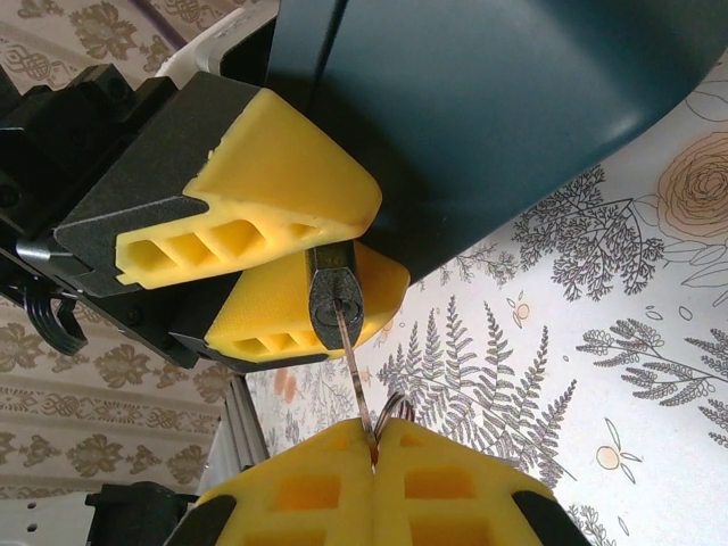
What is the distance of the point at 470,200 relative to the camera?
0.341 feet

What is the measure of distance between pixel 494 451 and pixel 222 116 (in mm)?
183

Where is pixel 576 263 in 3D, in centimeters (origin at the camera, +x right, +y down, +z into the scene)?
(9.2, -0.4, 19.4)

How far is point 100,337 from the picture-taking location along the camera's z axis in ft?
2.014

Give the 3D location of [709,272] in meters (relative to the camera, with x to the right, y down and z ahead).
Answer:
(0.114, 0.000, 0.147)

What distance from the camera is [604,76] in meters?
0.071

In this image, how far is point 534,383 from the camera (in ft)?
0.644

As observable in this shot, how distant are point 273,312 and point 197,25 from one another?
0.600 meters

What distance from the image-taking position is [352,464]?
0.072m

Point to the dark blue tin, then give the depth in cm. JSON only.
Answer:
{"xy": [512, 102], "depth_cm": 8.3}

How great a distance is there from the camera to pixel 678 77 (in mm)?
70

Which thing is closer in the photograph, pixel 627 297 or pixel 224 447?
pixel 627 297

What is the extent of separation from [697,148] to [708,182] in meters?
0.015

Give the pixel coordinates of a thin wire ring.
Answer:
[395, 407]

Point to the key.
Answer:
(352,366)

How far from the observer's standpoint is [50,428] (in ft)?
2.005

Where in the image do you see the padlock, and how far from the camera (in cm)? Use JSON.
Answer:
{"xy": [334, 296], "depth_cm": 10.5}

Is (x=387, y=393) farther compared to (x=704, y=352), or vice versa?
(x=387, y=393)

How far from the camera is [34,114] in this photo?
11.0 cm

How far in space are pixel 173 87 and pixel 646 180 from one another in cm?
17.6
